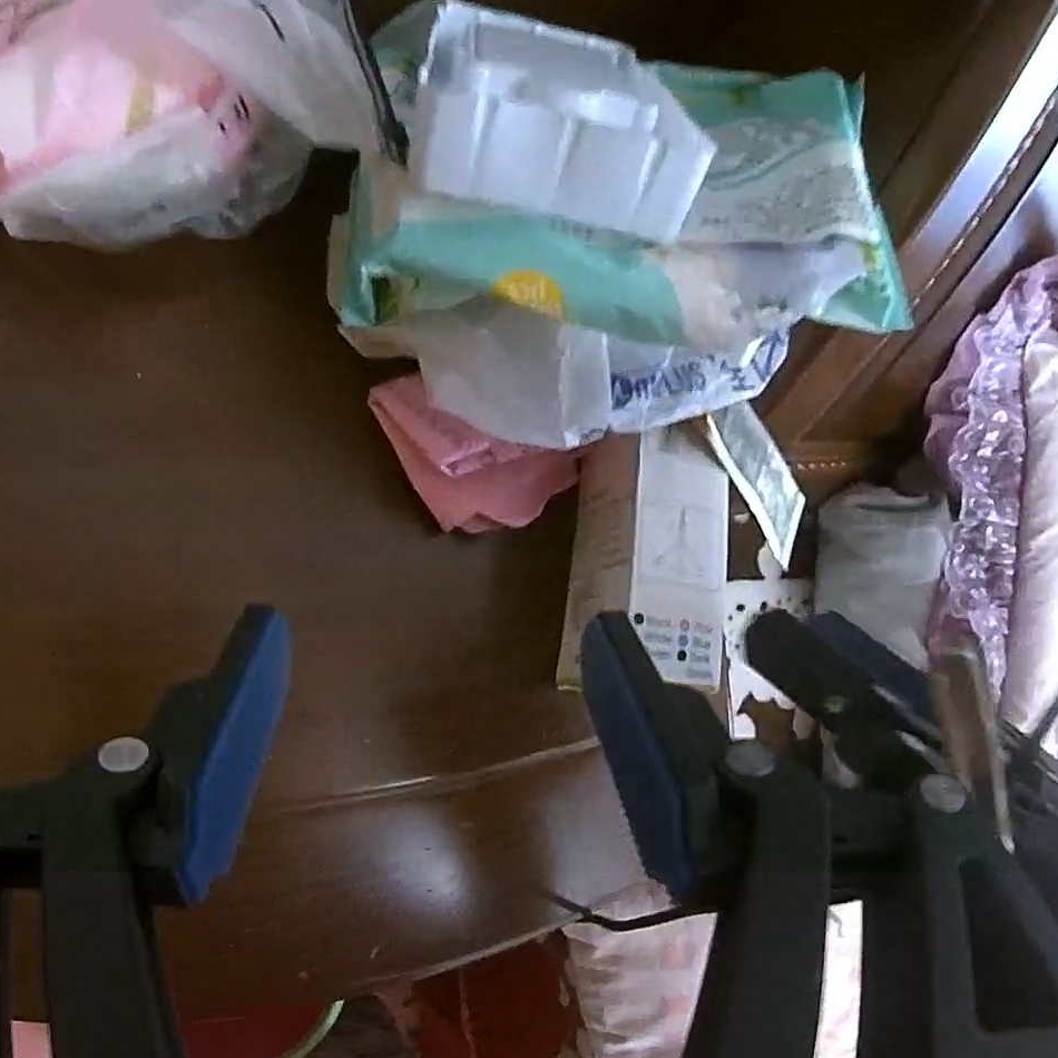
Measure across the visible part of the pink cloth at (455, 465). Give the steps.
Physical size ≈ 6.6 cm
Edges: (381, 429), (543, 508)
Size in the image = √((543 - 381)² + (508 - 429)²) = 180 px
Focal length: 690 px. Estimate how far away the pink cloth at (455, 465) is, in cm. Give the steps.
Depth = focal length · physical size / size in the image = 690 · 6.6 / 180 = 25.3 cm
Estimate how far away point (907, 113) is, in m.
0.21
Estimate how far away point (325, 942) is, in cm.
19.2
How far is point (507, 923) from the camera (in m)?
0.22
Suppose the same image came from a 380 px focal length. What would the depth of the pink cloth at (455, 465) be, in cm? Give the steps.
Depth = focal length · physical size / size in the image = 380 · 6.6 / 180 = 13.9 cm
